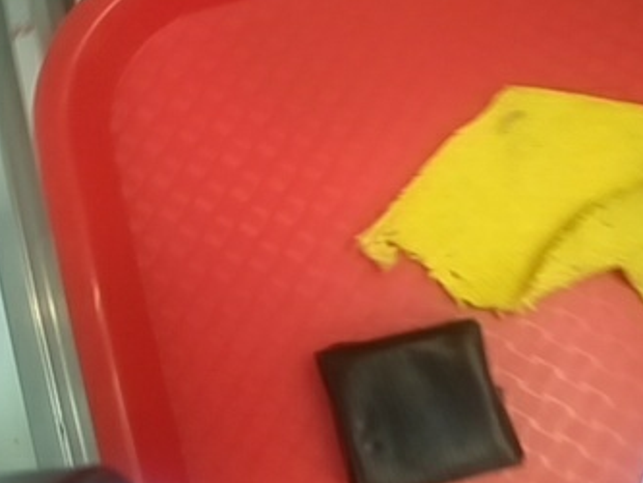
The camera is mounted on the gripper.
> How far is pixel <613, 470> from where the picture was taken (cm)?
approximately 17.5 centimetres
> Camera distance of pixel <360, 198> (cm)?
approximately 20.0 centimetres
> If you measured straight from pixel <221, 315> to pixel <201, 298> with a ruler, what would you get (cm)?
approximately 0.8 centimetres
